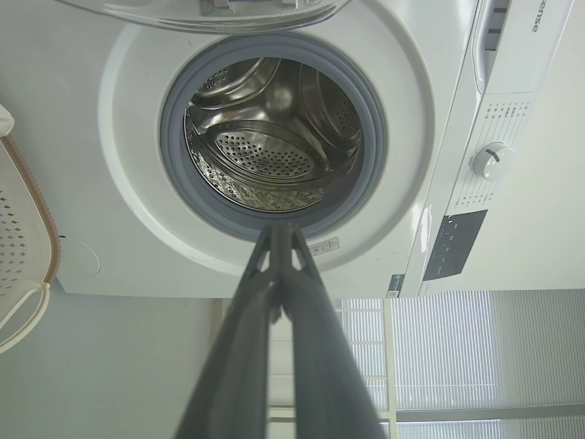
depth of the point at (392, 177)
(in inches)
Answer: About 18.9 inches
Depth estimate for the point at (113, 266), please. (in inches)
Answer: About 22.8 inches
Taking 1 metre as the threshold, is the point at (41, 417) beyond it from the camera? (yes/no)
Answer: No
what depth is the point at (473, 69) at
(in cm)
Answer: About 37.7 centimetres
